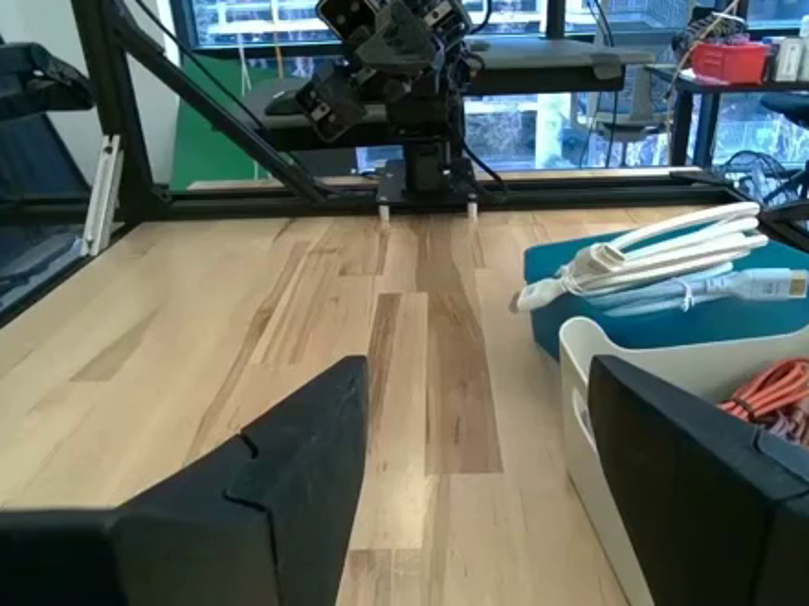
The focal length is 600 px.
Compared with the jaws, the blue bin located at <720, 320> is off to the right.
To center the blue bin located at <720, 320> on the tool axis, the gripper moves 6 inches to the right and 4 inches down.
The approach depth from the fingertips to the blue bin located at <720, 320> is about 9 inches.
